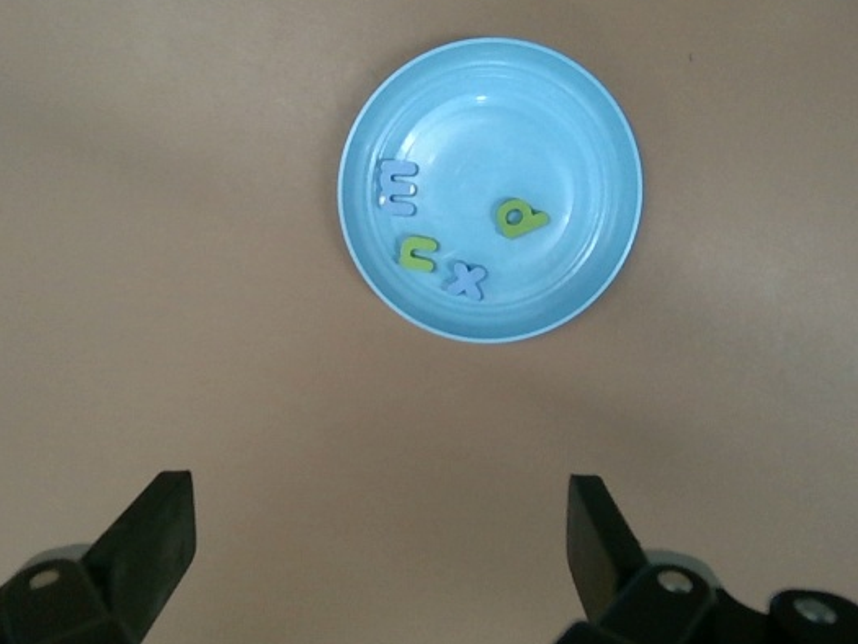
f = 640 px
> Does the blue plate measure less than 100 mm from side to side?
nope
